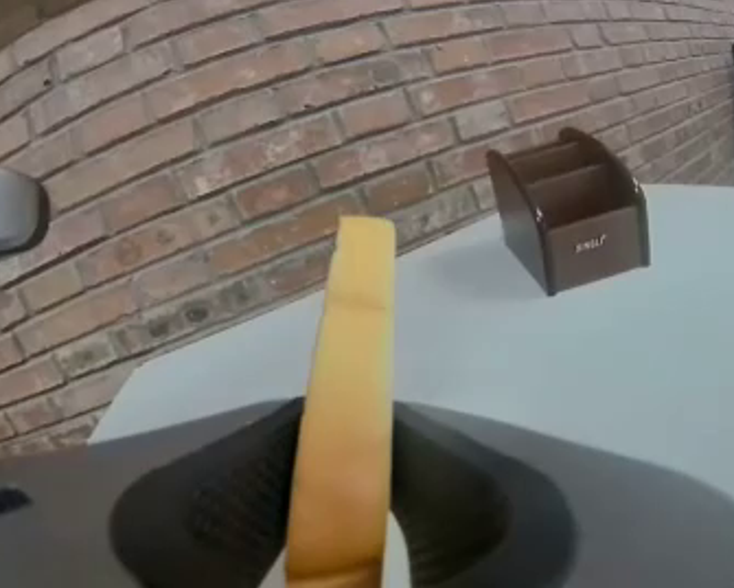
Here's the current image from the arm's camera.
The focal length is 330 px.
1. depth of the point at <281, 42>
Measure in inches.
14.3 inches.
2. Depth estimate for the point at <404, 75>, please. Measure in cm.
42.4 centimetres.
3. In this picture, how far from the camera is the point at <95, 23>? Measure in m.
0.277 metres.
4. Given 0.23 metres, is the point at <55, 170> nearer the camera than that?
No.
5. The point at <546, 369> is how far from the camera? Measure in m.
0.209 metres.
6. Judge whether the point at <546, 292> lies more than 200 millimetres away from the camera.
Yes.
